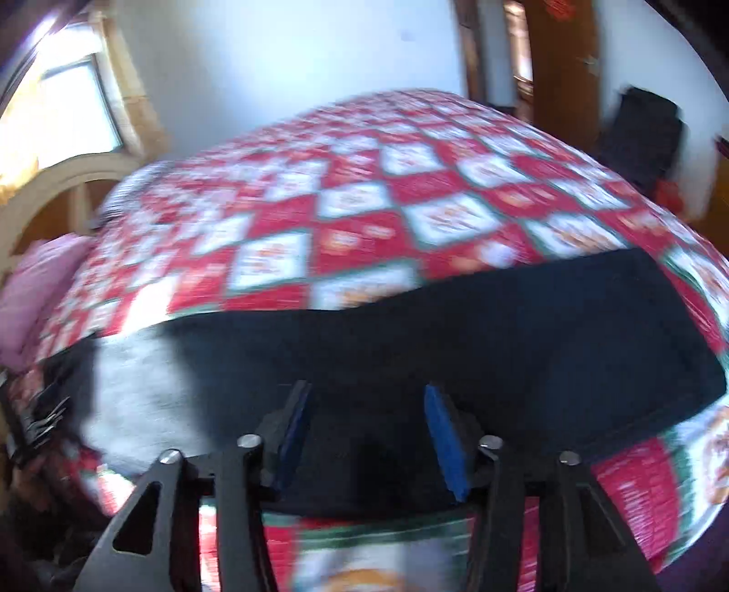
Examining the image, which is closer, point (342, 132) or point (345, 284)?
point (345, 284)

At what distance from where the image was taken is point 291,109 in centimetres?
178.0

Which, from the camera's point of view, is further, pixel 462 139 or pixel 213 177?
pixel 213 177

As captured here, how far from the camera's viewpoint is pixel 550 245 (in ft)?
0.635

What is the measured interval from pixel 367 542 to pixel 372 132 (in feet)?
2.322

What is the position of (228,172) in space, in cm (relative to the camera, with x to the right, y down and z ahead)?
(-38.2, -38.9, 63.3)

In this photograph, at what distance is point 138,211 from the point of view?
72.0cm

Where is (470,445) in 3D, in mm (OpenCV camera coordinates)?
(30, 39, 71)

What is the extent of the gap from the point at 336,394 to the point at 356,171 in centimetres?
38.3

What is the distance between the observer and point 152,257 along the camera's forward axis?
1.359ft

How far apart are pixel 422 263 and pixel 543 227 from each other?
0.125 meters

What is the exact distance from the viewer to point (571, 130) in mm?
1516

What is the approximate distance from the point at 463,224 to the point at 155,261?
1.662 ft

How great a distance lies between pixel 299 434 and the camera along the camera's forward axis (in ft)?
0.286

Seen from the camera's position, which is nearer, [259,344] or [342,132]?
[259,344]

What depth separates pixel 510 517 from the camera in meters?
0.043

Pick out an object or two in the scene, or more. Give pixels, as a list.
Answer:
- pants (501, 328)

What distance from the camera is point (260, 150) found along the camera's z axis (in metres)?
0.717
